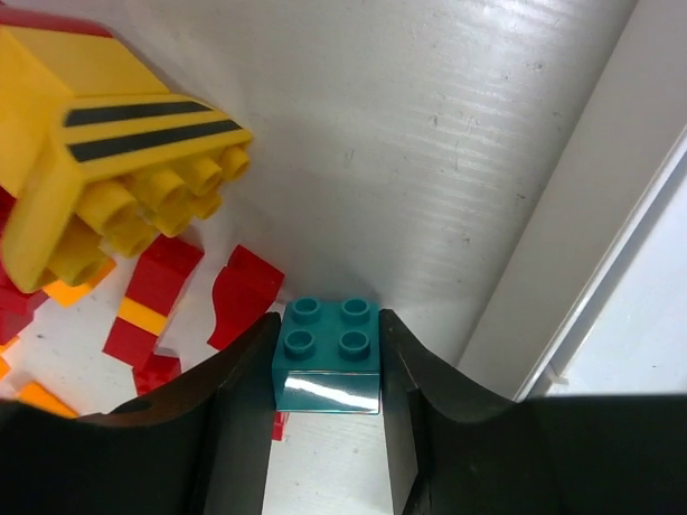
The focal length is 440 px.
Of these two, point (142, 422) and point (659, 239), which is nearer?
point (142, 422)

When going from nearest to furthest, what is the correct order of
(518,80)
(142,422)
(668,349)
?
(142,422)
(518,80)
(668,349)

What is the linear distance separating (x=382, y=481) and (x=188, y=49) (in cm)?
19.4

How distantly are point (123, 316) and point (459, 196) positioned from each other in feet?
0.385

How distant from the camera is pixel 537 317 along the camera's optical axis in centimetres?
11.0

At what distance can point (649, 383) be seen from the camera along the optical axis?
15.0 cm

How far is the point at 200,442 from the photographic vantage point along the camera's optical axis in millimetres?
66

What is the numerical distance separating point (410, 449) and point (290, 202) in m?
0.087

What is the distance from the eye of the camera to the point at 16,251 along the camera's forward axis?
8.4 centimetres

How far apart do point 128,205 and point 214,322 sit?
9.1 cm

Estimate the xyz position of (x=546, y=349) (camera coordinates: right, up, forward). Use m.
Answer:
(0.048, -0.022, 0.103)

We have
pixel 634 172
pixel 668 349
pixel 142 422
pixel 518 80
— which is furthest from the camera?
pixel 668 349

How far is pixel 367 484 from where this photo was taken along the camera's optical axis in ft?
0.684

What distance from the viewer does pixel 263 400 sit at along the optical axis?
0.110 m

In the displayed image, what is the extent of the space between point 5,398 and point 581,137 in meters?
0.255

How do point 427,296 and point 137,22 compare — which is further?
point 427,296

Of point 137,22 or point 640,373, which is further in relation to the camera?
point 640,373

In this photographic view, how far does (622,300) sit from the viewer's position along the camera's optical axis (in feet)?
0.446

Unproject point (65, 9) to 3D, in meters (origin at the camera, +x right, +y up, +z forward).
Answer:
(-0.073, 0.066, 0.117)

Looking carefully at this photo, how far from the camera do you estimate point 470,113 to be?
0.120 meters

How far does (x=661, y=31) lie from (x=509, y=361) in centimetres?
8.3

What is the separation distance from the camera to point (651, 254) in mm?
127

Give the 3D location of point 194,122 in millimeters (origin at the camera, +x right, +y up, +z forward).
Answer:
(-38, 34, 112)
